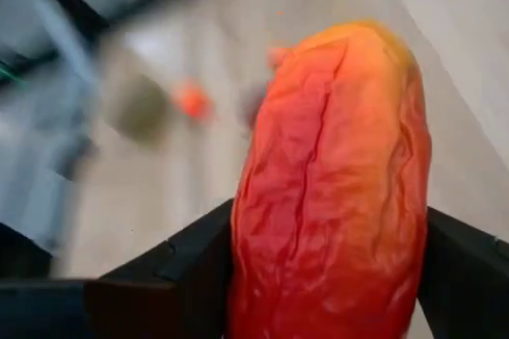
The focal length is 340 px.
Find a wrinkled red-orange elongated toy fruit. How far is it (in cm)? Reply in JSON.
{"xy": [329, 182], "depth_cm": 7.6}
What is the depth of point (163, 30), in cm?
50.7
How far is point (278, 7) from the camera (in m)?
0.416
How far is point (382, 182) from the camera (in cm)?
7.5
